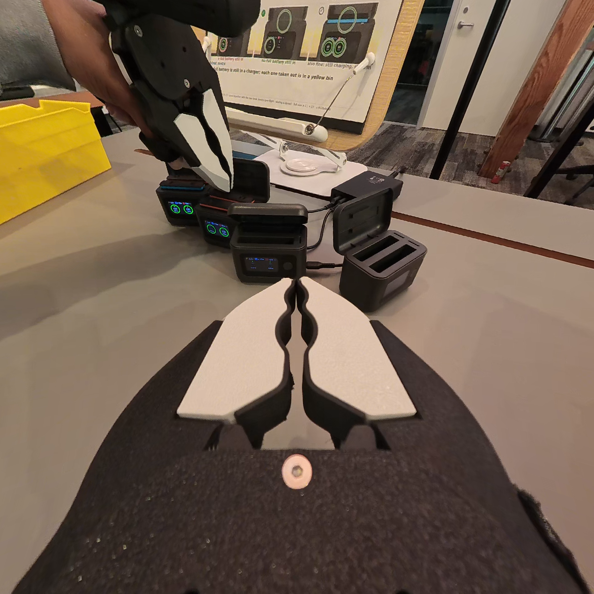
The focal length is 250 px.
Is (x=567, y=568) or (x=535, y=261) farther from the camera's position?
(x=535, y=261)

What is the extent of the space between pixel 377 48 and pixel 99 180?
0.50 metres

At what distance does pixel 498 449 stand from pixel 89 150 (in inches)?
26.94

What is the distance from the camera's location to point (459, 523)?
1.69 inches

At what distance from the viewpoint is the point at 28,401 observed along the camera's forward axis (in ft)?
0.62

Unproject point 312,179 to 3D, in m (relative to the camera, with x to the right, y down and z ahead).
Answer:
(0.027, -0.214, 0.455)

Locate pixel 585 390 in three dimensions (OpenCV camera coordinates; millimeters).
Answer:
(224, 73, 194)

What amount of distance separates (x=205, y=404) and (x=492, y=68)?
13.409ft

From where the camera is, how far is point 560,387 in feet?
0.64

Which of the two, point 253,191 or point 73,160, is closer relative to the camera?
point 253,191

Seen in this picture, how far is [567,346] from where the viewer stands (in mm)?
221

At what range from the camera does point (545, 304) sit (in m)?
0.26

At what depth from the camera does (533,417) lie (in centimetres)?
18.1

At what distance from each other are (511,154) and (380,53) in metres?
2.46

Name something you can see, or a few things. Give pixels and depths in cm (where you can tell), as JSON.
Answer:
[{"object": "yellow bin", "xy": [48, 151], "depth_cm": 38.7}, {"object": "printed sheet", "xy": [305, 64], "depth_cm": 30.7}, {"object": "empty charger", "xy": [268, 254], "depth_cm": 24.3}, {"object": "black power hub", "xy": [366, 184]}]

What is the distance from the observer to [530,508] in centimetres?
14.2

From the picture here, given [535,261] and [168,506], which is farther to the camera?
[535,261]

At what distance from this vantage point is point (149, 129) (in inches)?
8.22
